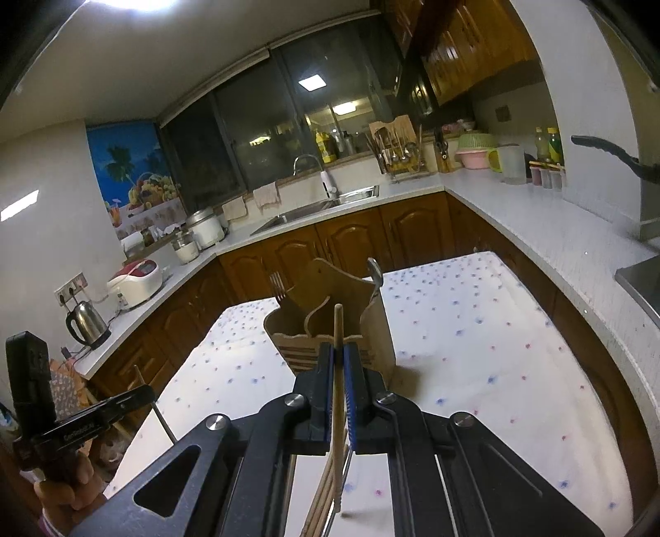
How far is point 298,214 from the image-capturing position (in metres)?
1.65

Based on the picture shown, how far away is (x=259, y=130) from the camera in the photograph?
1738 millimetres

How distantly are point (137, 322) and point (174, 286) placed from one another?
0.32m

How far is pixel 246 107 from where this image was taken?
164.3cm

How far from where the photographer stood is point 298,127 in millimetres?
1676

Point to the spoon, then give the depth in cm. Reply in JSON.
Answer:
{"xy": [376, 275], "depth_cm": 28.0}

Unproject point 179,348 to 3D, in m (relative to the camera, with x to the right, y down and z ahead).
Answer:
(-0.798, 0.331, 1.100)

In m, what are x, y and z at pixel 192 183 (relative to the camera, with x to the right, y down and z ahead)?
(-1.362, -0.957, 2.017)

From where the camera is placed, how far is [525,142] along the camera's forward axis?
885 millimetres

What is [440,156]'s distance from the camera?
4.374 feet

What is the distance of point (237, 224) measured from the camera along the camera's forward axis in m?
1.96

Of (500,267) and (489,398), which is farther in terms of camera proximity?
(500,267)

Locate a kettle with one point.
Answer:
(89, 324)

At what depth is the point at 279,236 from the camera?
1.38 meters

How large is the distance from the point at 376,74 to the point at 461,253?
4.768ft

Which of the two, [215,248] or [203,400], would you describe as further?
[215,248]

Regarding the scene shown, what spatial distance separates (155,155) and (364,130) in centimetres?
189.0

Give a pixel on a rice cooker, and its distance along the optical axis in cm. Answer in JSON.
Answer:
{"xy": [134, 281], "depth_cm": 97.4}

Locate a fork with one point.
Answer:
(279, 289)

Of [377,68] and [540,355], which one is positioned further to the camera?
[377,68]

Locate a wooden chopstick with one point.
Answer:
(338, 331)

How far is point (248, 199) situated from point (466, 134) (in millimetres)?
1647
